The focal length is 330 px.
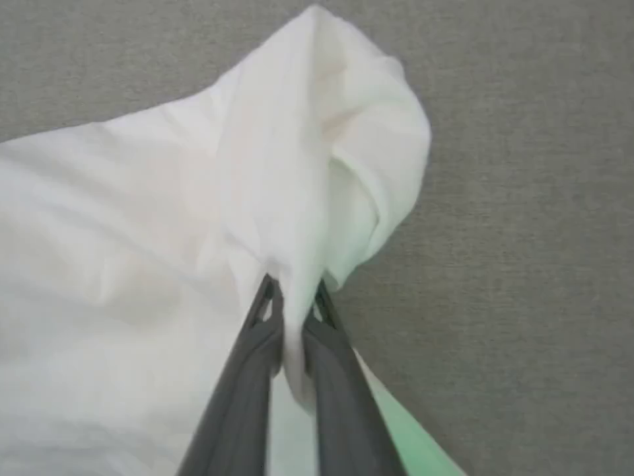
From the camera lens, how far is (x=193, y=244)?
146mm

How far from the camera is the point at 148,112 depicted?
6.21 inches

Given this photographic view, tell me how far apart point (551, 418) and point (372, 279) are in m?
0.092

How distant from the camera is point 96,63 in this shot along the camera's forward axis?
0.190 meters

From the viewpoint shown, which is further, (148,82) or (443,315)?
(148,82)

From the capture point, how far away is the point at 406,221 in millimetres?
152

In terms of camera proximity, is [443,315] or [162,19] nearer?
[443,315]

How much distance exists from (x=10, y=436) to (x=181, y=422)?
0.108 m

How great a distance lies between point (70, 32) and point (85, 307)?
0.182 m

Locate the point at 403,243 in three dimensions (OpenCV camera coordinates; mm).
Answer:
(39, 3, 152)

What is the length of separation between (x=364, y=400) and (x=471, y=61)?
16.3 centimetres

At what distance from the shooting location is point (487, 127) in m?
0.152

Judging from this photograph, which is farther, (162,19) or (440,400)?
(162,19)

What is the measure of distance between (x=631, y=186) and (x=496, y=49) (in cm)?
8.3

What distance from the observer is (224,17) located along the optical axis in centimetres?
18.1

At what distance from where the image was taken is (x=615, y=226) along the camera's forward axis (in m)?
0.140

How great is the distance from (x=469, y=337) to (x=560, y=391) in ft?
0.135

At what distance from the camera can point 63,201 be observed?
15.4 cm

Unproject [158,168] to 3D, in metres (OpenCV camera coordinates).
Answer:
(-0.078, -0.034, 0.155)

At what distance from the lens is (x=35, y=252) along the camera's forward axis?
158 millimetres

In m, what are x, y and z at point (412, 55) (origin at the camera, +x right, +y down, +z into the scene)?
(0.047, -0.089, 0.162)
